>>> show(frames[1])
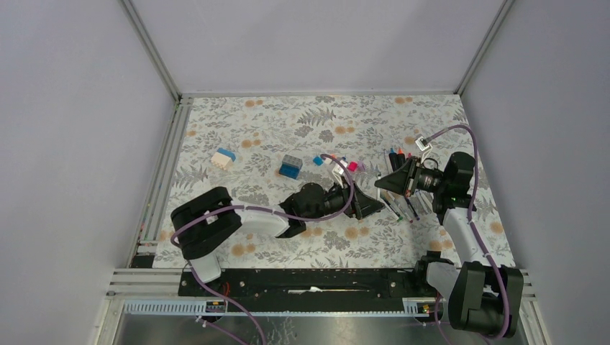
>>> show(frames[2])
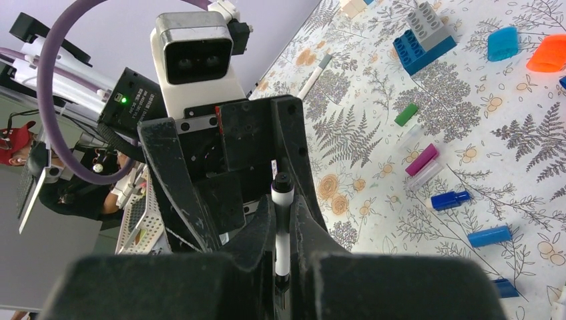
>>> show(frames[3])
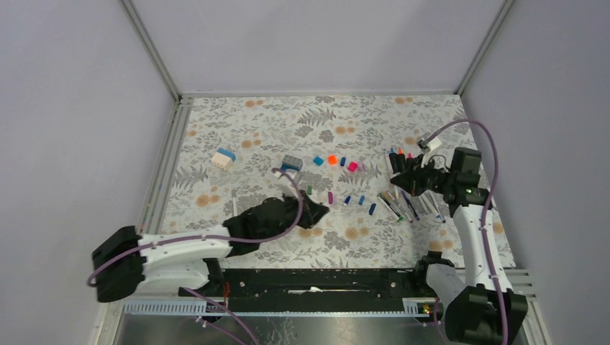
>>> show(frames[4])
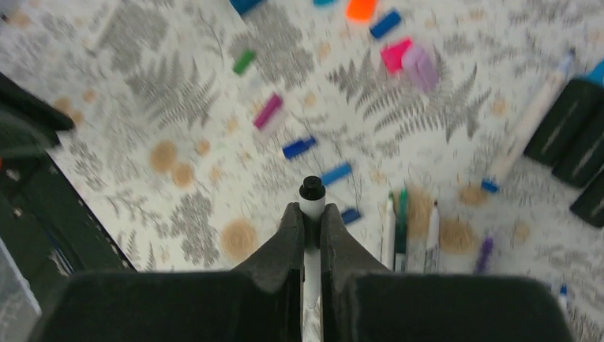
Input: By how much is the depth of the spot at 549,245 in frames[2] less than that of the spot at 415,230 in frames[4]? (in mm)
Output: 72 mm
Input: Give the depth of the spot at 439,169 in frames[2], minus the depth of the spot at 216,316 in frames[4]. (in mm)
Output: 278 mm
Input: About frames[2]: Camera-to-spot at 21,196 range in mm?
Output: 883 mm
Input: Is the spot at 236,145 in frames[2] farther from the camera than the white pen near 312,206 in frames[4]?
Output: yep
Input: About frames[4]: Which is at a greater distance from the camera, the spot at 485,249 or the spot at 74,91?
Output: the spot at 74,91
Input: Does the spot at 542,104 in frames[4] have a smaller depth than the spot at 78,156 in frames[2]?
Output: yep
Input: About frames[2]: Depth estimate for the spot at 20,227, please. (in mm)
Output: 941 mm
